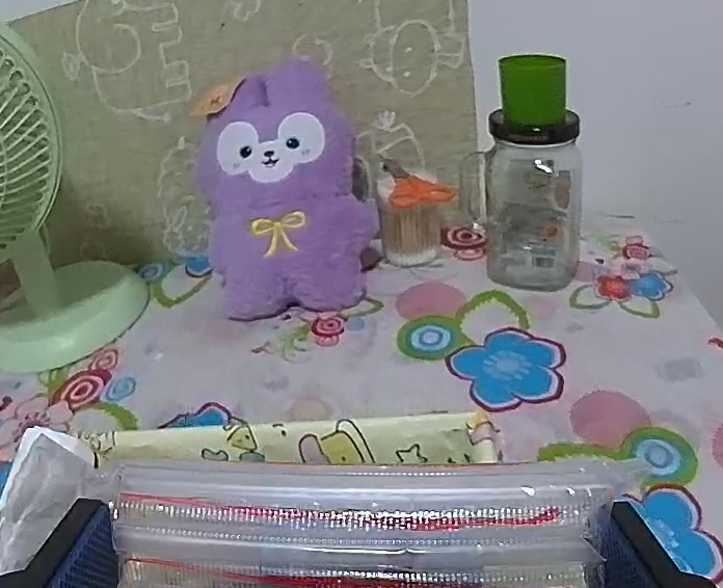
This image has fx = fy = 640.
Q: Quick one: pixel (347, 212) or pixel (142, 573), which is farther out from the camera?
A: pixel (347, 212)
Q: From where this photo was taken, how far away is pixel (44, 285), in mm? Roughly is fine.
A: 528
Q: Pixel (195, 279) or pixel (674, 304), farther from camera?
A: pixel (195, 279)
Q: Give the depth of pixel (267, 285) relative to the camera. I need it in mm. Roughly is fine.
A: 505
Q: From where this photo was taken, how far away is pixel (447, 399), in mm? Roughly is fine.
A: 412
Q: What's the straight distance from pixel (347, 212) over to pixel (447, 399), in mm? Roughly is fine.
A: 182
